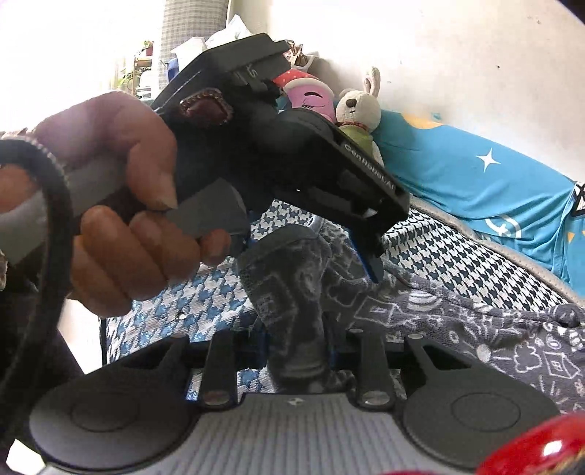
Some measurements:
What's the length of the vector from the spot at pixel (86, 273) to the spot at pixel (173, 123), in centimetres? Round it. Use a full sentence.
The distance separating the spot at pixel (86, 273) and the spot at pixel (173, 123) is roughly 7 centimetres.
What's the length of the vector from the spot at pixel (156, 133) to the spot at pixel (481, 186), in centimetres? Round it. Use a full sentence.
The distance separating the spot at pixel (156, 133) and the spot at pixel (481, 186) is roughly 50 centimetres.
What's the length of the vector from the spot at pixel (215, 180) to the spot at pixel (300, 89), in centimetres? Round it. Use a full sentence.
The distance separating the spot at pixel (215, 180) and the spot at pixel (300, 89) is roughly 60 centimetres.
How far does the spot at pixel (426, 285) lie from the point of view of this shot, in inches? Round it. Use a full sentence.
The camera sees the spot at pixel (426, 285) at a depth of 9 inches.
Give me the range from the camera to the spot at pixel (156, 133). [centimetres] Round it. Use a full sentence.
The spot at pixel (156, 133) is at a depth of 8 centimetres.
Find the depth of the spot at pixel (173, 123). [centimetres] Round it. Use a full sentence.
Measured from the camera, the spot at pixel (173, 123) is 10 centimetres away.
